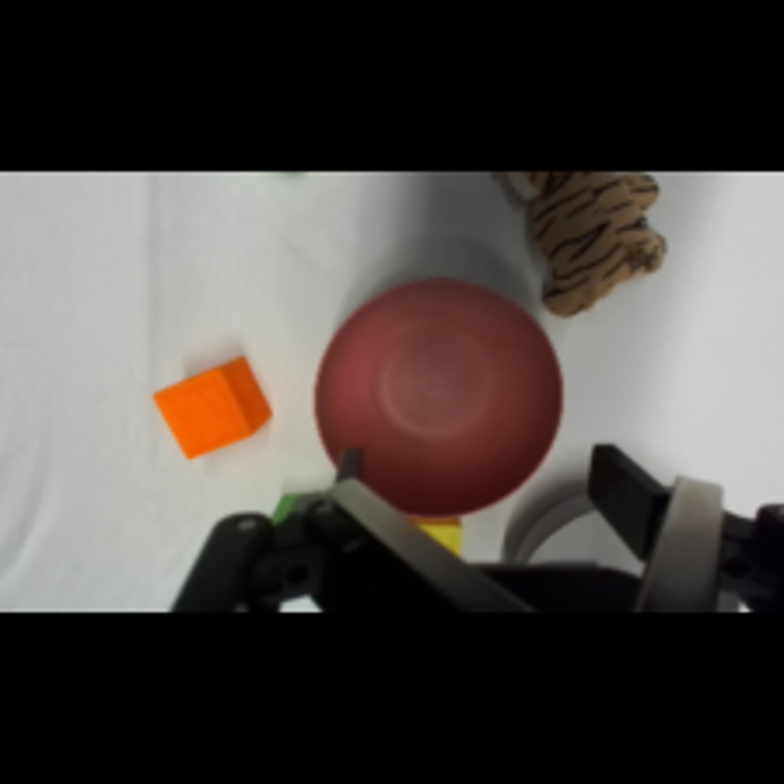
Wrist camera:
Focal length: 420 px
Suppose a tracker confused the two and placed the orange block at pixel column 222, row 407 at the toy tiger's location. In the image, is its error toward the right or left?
Right

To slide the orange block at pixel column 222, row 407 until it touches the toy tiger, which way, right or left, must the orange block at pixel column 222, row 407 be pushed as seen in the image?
Right

